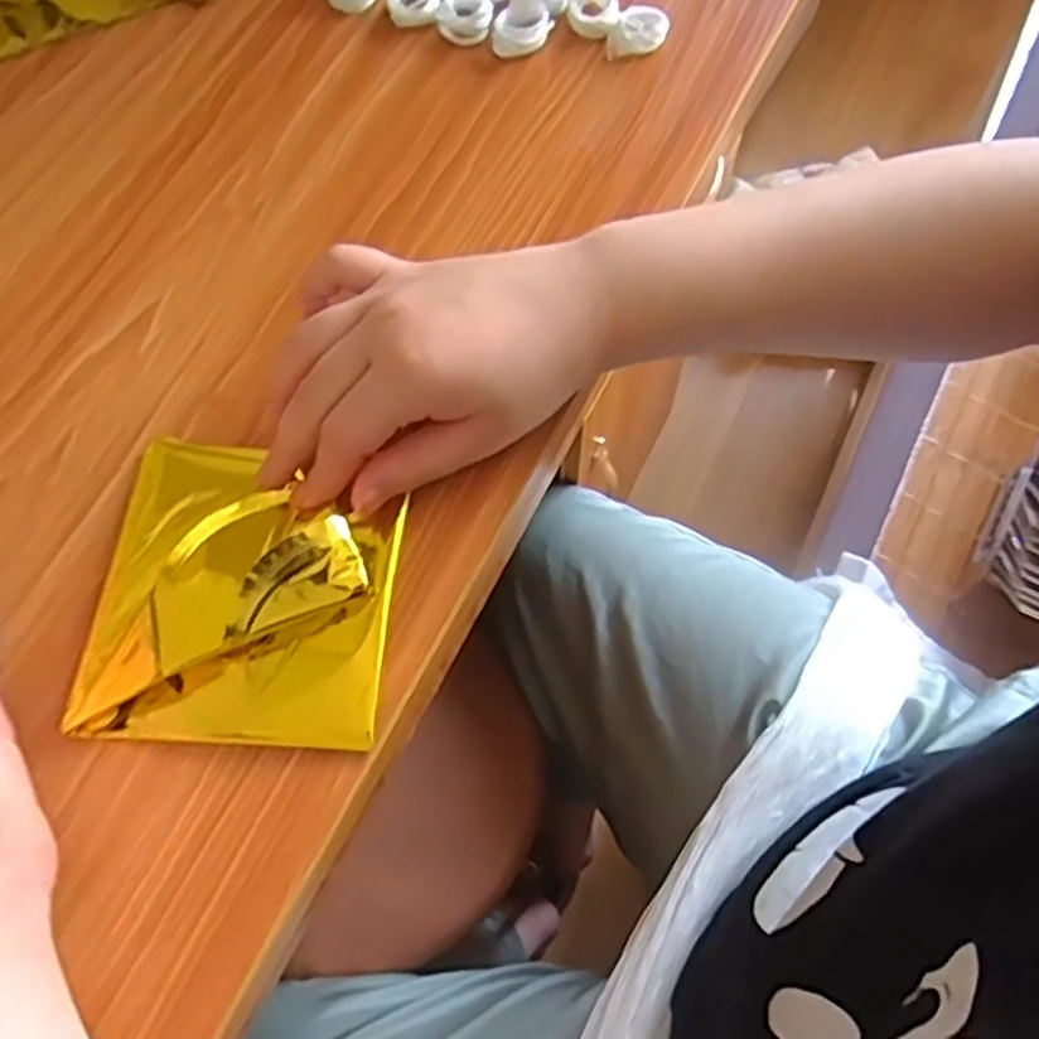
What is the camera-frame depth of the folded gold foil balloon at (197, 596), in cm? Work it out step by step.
Edge pixels: (101, 587), (387, 631)
Real span across the line of sight: about 11.4 cm
Span in pixels = sqrt((387 - 101)^2 + (631 - 587)^2) = 289 px
Focal length: about 870 px
Distance from the camera = focal length * real span / span in pixels = 870 * 11.4 / 289 = 34.3 cm
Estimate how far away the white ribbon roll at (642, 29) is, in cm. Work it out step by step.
Edge pixels: (609, 32), (668, 32)
Real span across the line of sight: about 3.2 cm
Span in pixels = 668 - 609 = 59 px
Distance from the camera = focal length * real span / span in pixels = 870 * 3.2 / 59 = 47.2 cm
